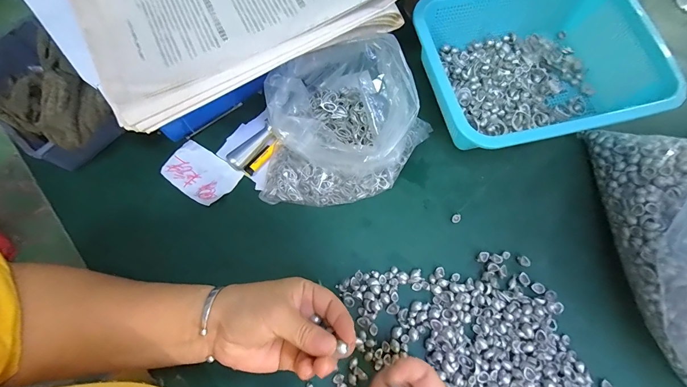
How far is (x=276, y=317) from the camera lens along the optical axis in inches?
9.44

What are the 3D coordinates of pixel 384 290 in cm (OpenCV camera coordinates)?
(4.2, 9.8, 32.8)

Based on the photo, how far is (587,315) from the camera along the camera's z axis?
337 mm

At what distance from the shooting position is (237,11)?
29.2cm

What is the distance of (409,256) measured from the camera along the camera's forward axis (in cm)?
34.5

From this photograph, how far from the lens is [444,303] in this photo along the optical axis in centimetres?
32.7

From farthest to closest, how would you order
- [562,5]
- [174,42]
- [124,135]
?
[562,5], [124,135], [174,42]

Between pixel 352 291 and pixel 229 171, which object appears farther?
pixel 229 171

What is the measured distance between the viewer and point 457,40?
413 millimetres

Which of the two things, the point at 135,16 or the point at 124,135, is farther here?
the point at 124,135

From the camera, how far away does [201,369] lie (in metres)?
0.296

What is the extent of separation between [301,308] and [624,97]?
0.454 meters

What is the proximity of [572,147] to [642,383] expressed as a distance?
0.258 meters

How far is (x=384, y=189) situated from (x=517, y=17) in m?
0.286

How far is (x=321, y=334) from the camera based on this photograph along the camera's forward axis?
0.236 m

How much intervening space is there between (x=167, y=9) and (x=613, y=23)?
1.639 feet

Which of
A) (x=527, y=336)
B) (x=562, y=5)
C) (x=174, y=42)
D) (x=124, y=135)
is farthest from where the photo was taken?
(x=562, y=5)

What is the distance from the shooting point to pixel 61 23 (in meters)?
0.301

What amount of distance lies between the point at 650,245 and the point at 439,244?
0.198 meters

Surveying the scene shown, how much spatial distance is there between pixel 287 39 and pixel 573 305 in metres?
0.386

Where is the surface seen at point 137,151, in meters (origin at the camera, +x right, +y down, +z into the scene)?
(-0.230, -0.047, 0.361)

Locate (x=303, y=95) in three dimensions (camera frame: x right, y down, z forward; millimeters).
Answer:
(-43, -106, 349)

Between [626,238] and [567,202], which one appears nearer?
[626,238]
